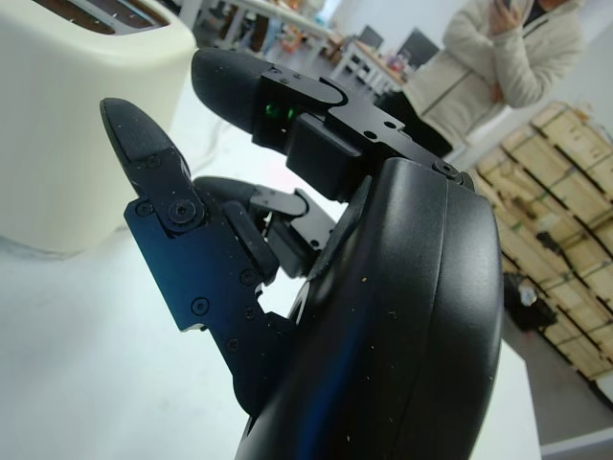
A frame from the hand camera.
### distance from camera to pixel 96,228?
About 20 centimetres.

### Find the real distance, not the image one, between pixel 541,209 and pixel 556,330.
About 81 centimetres.

### Compute the depth of pixel 546,192 in camera coordinates.
About 188 centimetres.

